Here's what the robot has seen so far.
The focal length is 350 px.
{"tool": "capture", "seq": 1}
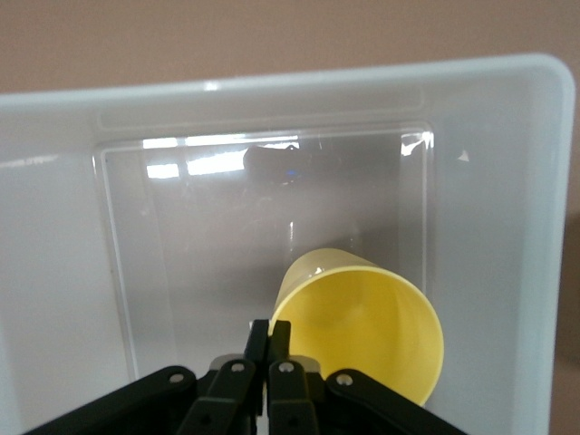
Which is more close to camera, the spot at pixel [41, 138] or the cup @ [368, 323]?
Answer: spot at pixel [41, 138]
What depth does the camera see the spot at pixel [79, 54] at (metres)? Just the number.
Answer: 0.219
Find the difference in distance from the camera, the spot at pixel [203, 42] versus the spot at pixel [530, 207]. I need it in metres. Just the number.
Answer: 0.078
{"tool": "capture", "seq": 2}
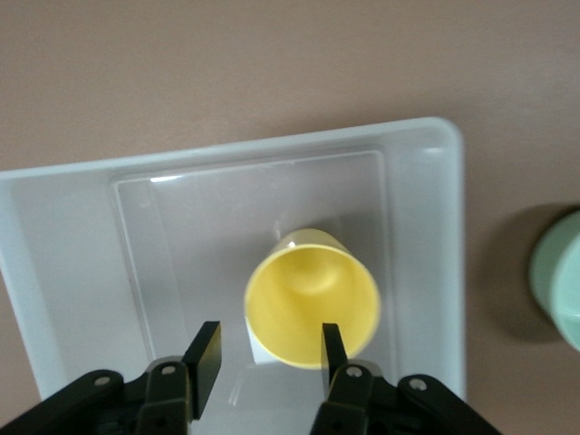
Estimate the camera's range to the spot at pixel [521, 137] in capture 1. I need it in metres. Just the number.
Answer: 0.142
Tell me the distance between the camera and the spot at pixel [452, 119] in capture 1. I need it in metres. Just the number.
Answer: 0.207
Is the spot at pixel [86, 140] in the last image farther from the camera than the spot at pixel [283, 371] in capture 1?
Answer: yes
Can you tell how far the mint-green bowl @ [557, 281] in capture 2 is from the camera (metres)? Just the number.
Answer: 0.239
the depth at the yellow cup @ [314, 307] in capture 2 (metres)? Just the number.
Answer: 0.273
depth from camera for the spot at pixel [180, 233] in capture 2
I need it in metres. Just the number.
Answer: 0.285
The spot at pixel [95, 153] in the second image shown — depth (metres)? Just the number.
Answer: 0.274
